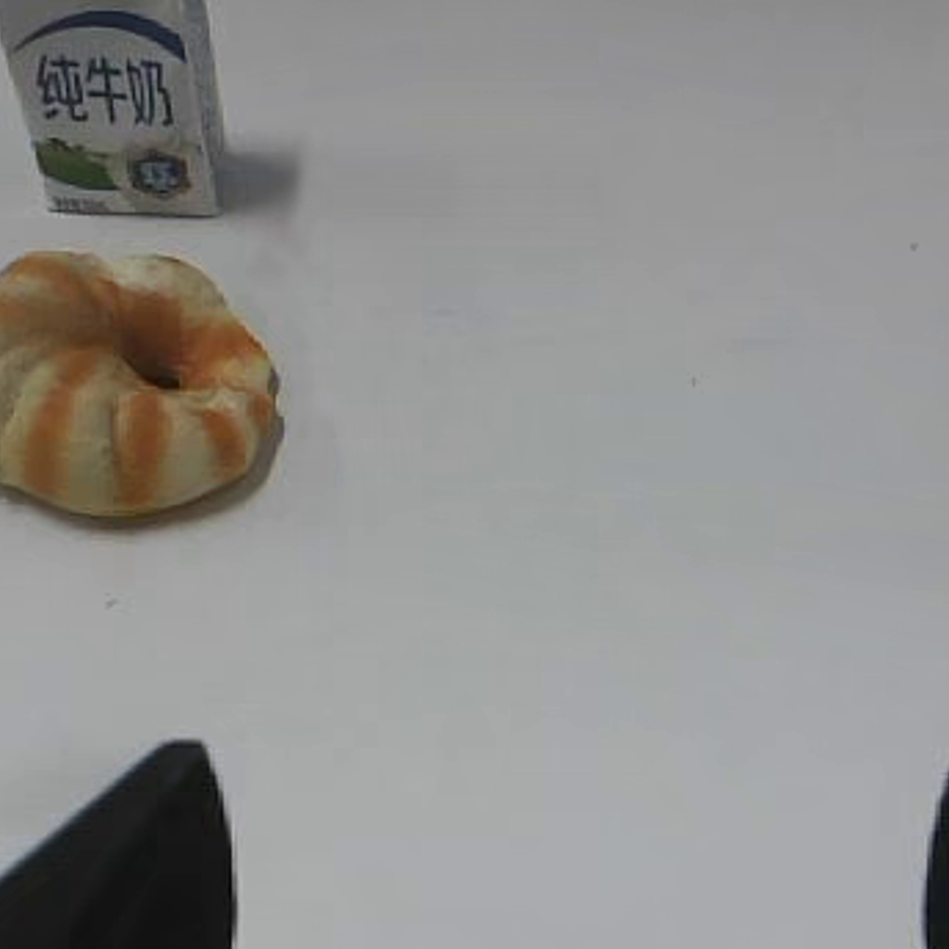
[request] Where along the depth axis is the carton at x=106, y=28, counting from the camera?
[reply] 18.6 inches.
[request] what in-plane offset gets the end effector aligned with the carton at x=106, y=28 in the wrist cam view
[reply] Left: 6.3 inches; up: 1.8 inches.
